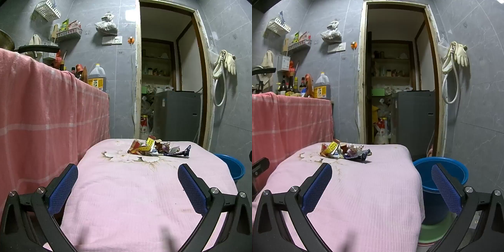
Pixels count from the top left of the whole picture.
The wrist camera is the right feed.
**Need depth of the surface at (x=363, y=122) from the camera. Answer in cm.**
96.7 centimeters

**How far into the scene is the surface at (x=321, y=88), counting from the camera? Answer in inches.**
32.7 inches

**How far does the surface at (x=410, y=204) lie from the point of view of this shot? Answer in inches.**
7.7 inches

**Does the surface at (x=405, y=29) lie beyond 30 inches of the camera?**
yes

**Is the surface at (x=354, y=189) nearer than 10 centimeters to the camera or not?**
no

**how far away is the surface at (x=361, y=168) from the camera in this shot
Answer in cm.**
30.6 centimeters

